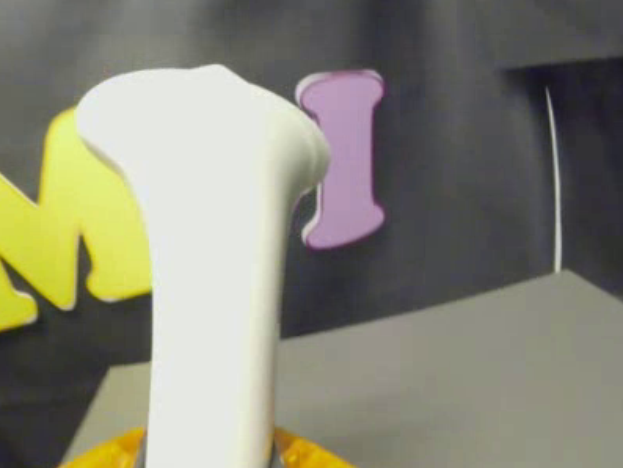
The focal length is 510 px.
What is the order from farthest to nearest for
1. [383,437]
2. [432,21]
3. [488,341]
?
[432,21] > [488,341] > [383,437]

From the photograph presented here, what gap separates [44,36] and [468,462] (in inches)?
28.74

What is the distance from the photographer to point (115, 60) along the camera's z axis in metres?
0.609

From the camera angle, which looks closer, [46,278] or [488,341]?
[488,341]

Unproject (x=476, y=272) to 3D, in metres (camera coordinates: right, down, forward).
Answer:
(0.272, 0.071, 0.795)

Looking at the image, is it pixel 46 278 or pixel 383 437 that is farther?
pixel 46 278

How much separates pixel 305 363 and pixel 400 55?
0.516m

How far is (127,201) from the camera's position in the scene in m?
0.657

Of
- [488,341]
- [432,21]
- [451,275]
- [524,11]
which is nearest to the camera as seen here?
[488,341]

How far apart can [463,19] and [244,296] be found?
72.2 cm

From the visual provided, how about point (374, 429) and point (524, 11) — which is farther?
point (524, 11)

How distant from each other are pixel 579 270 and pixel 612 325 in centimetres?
41.4

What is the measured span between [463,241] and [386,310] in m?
0.173

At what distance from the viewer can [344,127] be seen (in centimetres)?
71.2

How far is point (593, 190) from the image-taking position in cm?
69.1

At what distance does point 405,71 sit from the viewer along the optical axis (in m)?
0.706

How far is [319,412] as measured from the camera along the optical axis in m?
0.386

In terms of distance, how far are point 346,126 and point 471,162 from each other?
0.684ft

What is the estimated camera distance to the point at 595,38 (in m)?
0.478

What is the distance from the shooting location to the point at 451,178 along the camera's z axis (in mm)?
752

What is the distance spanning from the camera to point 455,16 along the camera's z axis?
0.684 meters

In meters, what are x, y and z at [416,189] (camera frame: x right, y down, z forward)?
(0.160, -0.076, 0.748)

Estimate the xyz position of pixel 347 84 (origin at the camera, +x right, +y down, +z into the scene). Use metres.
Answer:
(0.058, -0.244, 0.697)
